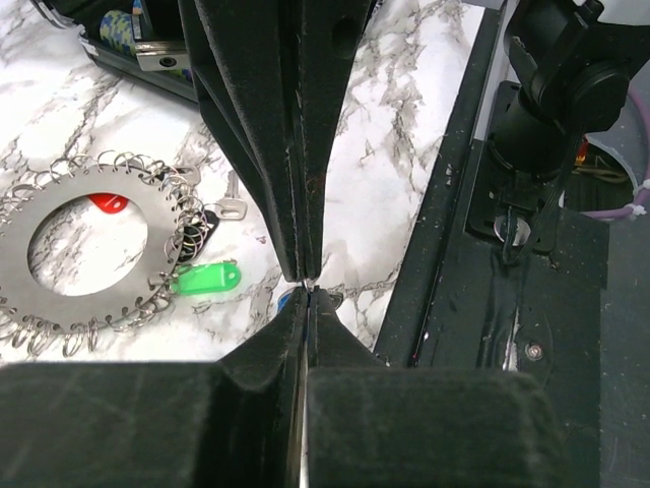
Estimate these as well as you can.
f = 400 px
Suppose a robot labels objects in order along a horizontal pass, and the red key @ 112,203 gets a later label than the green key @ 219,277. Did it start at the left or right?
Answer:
right
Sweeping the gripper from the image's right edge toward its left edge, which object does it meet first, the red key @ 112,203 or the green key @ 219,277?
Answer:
the green key
